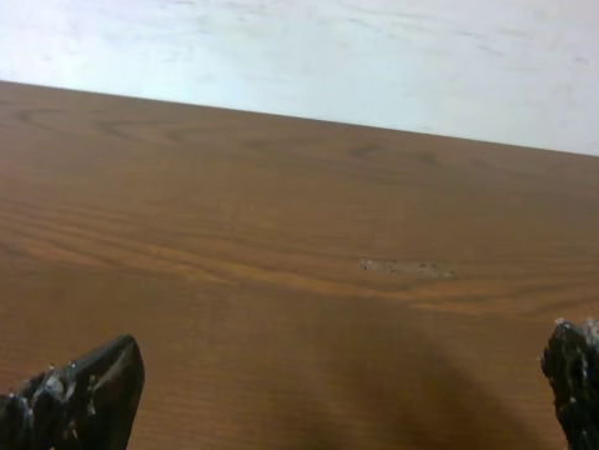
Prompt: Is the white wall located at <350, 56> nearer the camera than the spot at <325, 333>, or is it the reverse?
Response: The spot at <325, 333>.

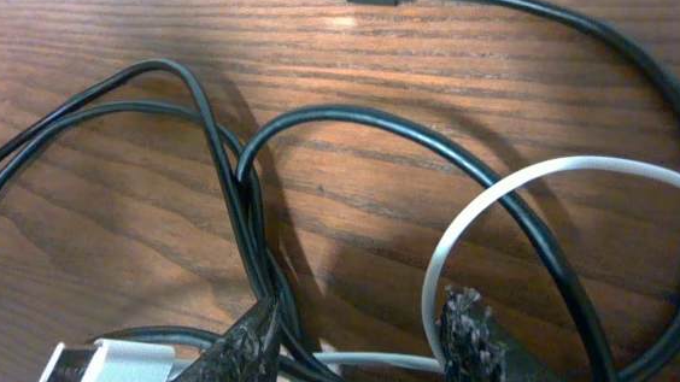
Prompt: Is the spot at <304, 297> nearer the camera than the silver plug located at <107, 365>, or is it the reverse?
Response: The silver plug located at <107, 365>.

